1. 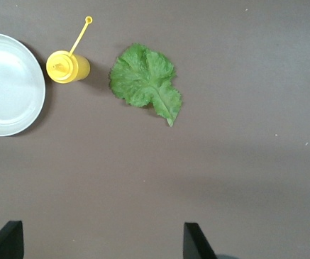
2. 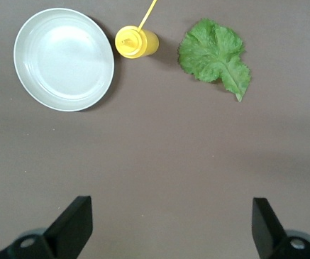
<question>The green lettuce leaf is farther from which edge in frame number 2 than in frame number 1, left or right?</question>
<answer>left</answer>
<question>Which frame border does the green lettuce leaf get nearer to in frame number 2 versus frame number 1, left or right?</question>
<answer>right</answer>
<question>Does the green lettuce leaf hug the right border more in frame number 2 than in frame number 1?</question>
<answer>yes</answer>
